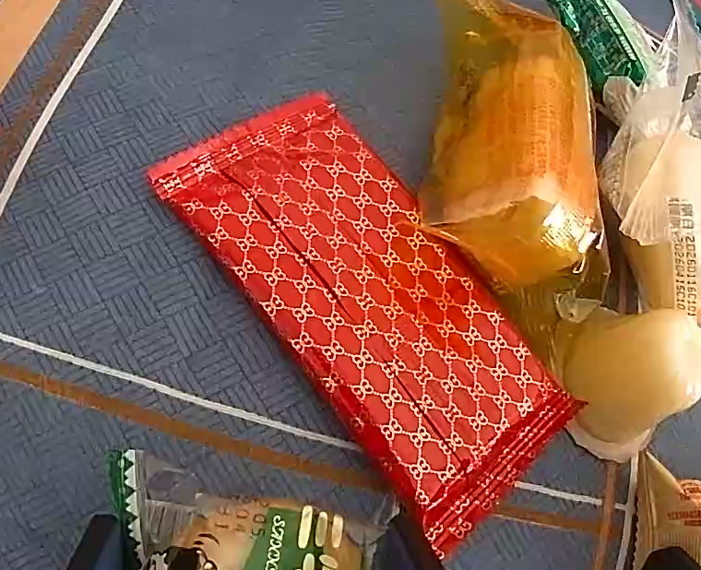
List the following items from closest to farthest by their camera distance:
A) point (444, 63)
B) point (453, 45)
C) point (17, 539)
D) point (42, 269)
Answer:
point (17, 539)
point (42, 269)
point (453, 45)
point (444, 63)

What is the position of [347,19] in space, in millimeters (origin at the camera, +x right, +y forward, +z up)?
(2, 185, 94)

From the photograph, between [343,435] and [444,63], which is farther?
[444,63]

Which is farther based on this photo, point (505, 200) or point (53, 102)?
point (53, 102)

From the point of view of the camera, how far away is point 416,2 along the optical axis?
0.20m

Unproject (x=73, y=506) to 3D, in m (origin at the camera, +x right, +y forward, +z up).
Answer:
(-0.062, 0.110, -0.049)

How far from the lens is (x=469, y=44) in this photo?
15.0 cm

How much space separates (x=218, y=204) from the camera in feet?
0.45

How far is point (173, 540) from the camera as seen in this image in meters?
0.10

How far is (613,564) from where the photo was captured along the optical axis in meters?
0.14

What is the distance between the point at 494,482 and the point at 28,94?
170 mm

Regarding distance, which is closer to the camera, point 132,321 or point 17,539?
point 17,539

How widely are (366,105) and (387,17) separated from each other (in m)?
0.05

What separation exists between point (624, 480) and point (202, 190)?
14.6 centimetres

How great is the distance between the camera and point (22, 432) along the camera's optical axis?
0.11 meters

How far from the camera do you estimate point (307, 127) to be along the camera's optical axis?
0.506ft

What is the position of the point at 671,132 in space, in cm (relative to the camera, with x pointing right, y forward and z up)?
(8.6, 13.0, 4.3)

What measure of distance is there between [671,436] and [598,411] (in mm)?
44

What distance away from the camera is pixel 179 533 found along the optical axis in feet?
0.32

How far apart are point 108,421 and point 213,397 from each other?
0.03 meters

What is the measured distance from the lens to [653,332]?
5.13 inches

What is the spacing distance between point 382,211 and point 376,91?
0.05 meters

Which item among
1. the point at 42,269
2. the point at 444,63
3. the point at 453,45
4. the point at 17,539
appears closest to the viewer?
the point at 17,539
